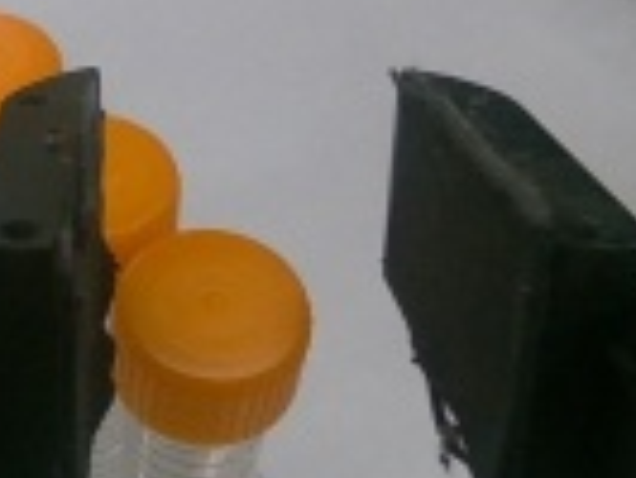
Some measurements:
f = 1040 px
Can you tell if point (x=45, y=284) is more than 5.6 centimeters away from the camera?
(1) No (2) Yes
2
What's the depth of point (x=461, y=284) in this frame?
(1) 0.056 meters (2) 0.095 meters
2
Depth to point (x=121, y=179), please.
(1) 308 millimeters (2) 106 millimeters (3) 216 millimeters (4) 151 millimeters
2
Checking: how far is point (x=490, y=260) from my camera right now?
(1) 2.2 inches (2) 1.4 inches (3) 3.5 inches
3
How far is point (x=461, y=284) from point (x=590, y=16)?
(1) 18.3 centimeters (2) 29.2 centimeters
2
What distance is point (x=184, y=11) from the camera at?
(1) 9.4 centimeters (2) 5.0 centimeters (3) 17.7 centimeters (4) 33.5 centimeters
4
